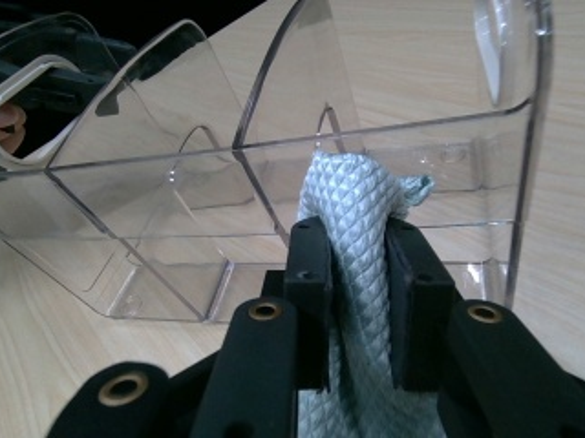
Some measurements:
- Distance, the light-blue waffle-textured cloth at (355,227) to the point at (463,35)?
- 0.366 metres.
- Camera-to-point at (390,360) range?
- 0.083 metres.
- What's the distance between the point at (322,172) and the point at (379,398)?
- 0.053 metres.
- Compute the depth of the light-blue waffle-textured cloth at (355,227) in camera coordinates.
- 0.090 metres.
- How far is the point at (322,172) from where the picture was taken?
- 0.098 metres.
